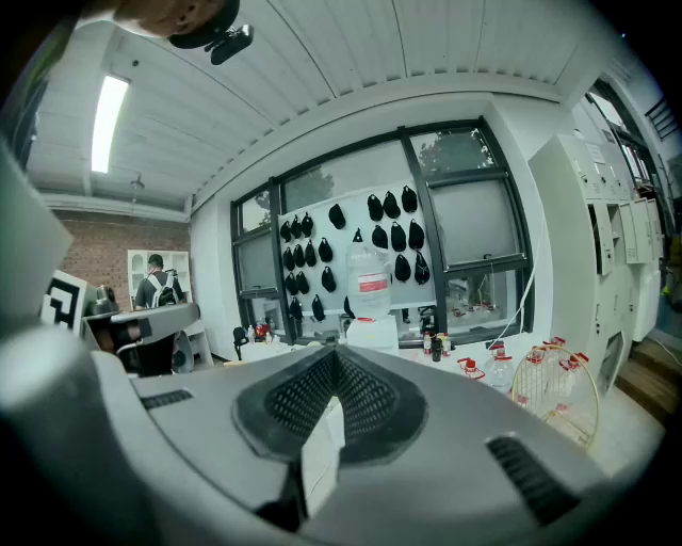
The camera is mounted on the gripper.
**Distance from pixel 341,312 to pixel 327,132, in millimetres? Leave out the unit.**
1886

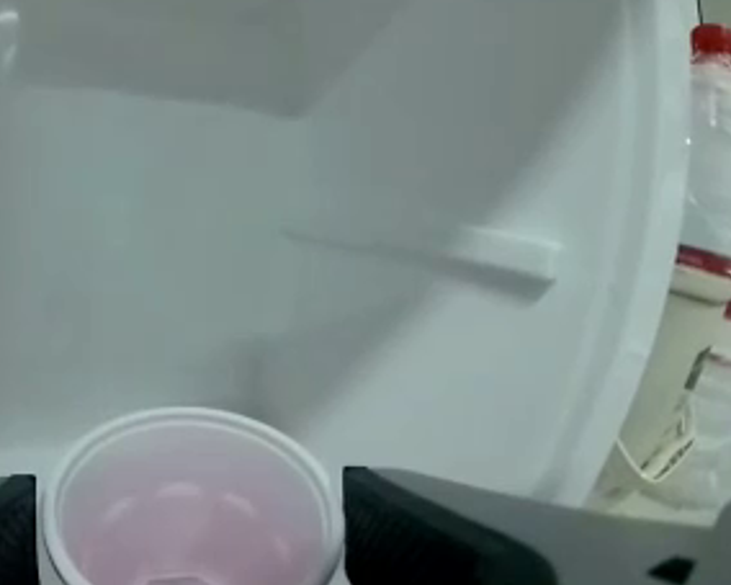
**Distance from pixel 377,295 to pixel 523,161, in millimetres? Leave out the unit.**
78

